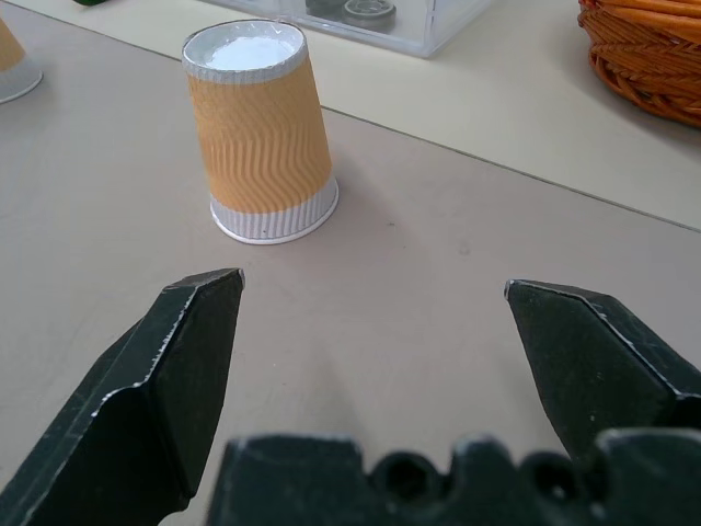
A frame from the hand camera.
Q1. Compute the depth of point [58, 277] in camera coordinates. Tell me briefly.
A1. About 9 inches.

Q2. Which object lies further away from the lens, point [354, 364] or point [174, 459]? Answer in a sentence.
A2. Point [354, 364], it's more distant.

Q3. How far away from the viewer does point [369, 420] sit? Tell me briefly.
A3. Close to 7 inches.

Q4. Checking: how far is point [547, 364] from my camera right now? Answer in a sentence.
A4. It's about 3 inches away.

